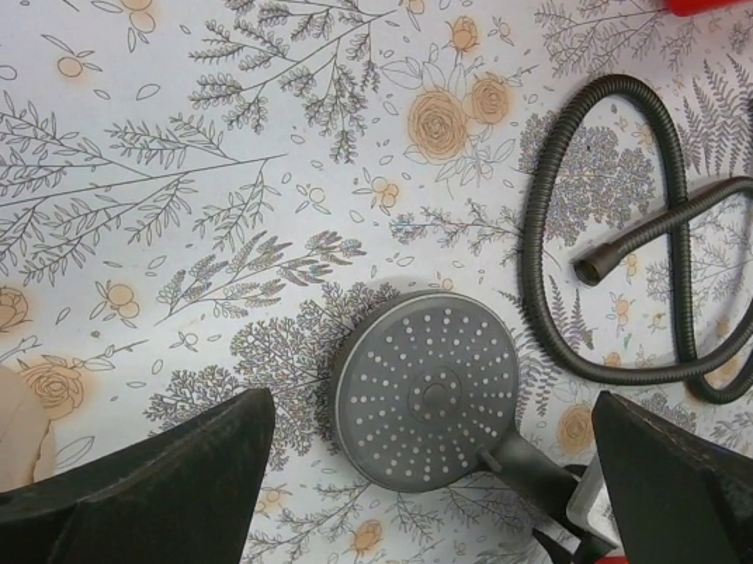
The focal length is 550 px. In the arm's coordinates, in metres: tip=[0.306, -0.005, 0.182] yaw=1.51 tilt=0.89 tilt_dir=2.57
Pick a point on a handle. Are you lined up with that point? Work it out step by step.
Handle: pixel (516, 462)
Where the gripper would land if it went straight down: (275, 337)
Error right in the image ≈ 0.137 m
Error up in the image ≈ -0.084 m
Image right, in the arm's axes = (cos(yaw), sin(yaw)) = (cos(1.51), sin(1.51)) = (0.061, 0.998)
Image up, in the arm's axes = (-sin(yaw), cos(yaw)) = (-0.998, 0.061)
Move = error right × image right + error up × image up = 0.137 × (0.061, 0.998) + (-0.084) × (-0.998, 0.061) = (0.092, 0.132) m
New position = tip + move = (0.306, -0.005) + (0.092, 0.132) = (0.398, 0.127) m
Length of the move = √(0.092² + 0.132²) = 0.161 m
Lined up (within 0.02 m)? 0.161 ≥ 0.02, so no
